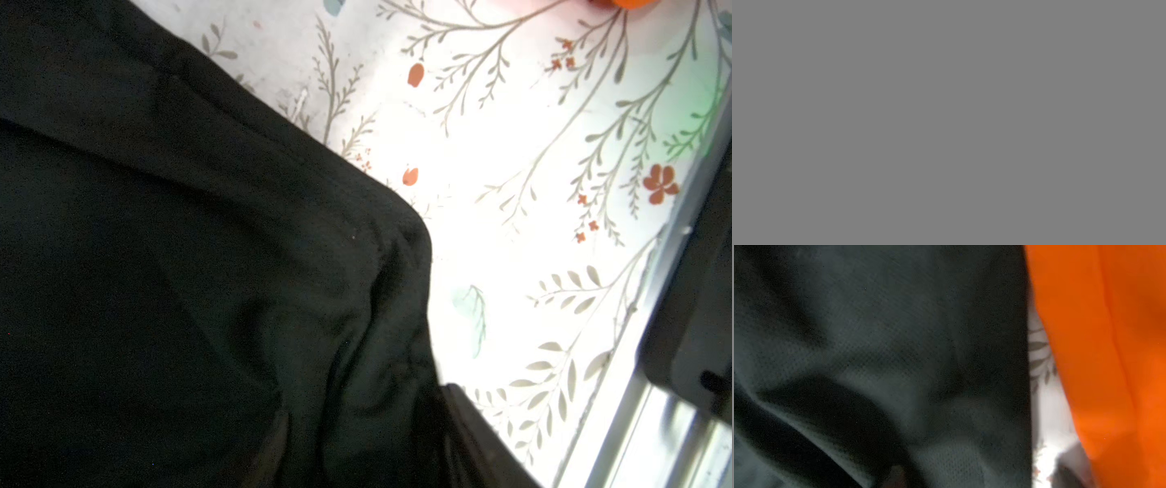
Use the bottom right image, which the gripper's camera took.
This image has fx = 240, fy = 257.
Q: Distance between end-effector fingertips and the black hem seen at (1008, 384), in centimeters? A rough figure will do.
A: 4 cm
